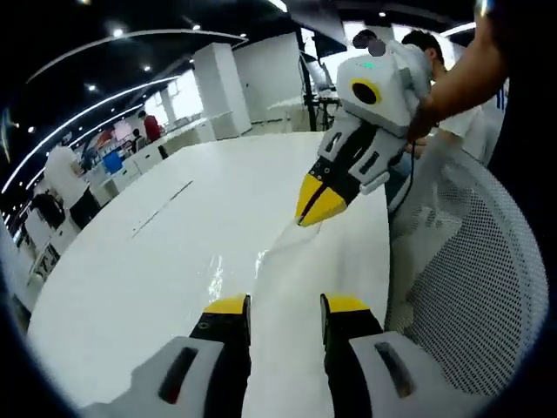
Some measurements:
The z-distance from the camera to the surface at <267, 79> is 3.7 meters.
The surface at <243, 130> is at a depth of 4.1 meters.
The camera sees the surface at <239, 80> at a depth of 3.9 meters.
